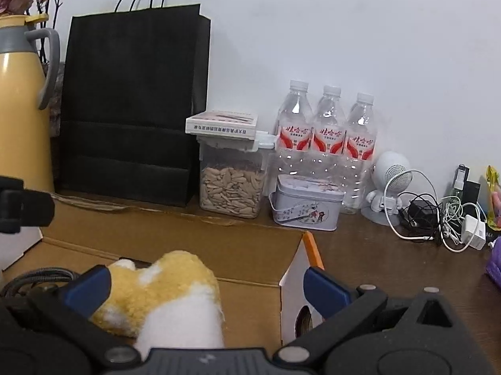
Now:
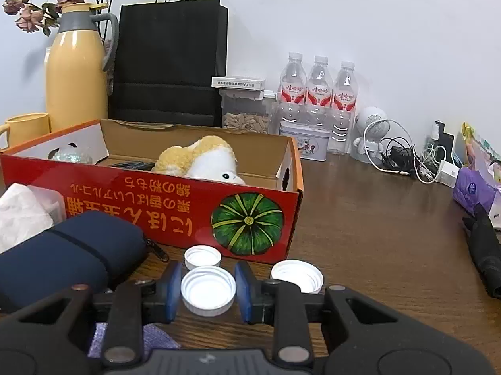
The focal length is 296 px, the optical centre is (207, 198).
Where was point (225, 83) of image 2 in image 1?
[205, 128]
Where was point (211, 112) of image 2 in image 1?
[185, 163]
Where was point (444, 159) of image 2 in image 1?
[471, 214]
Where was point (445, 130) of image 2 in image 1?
[469, 177]
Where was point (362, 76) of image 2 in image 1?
[380, 113]
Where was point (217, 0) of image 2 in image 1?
[196, 7]
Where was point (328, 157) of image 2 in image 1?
[338, 224]
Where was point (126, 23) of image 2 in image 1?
[78, 40]
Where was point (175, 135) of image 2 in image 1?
[129, 220]
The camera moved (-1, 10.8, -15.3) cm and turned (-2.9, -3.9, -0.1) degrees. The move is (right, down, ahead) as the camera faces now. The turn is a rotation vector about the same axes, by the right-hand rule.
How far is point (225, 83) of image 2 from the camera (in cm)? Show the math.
Same point in image 1: (205, 128)
Lens distortion: too large to triangulate
Depth by eye ≈ 54.4 cm
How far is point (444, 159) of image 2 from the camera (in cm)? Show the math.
Same point in image 1: (471, 214)
Lens distortion: too large to triangulate
Depth by eye ≈ 54.2 cm
